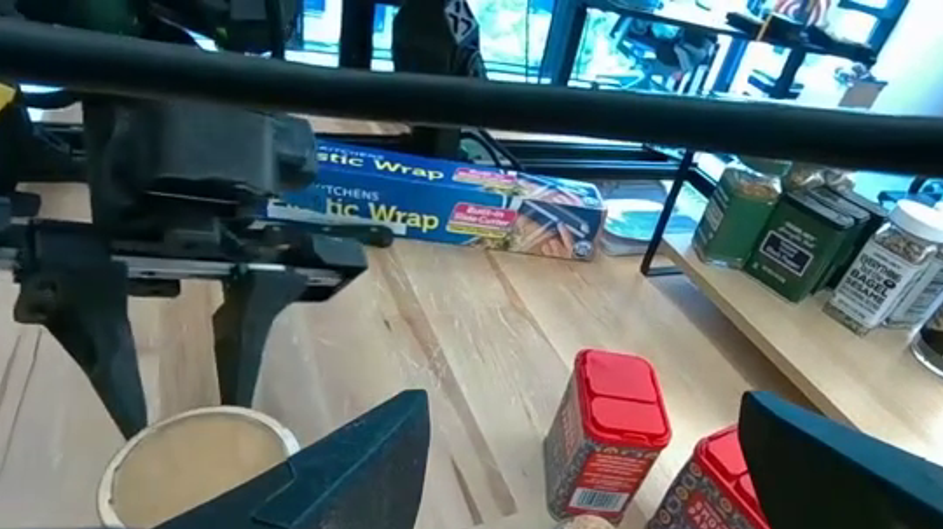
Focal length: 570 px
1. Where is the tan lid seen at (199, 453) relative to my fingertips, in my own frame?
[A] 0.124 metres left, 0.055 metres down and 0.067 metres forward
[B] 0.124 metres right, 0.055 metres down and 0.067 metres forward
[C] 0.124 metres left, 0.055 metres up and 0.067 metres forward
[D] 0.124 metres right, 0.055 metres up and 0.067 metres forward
[A] 0.124 metres left, 0.055 metres down and 0.067 metres forward
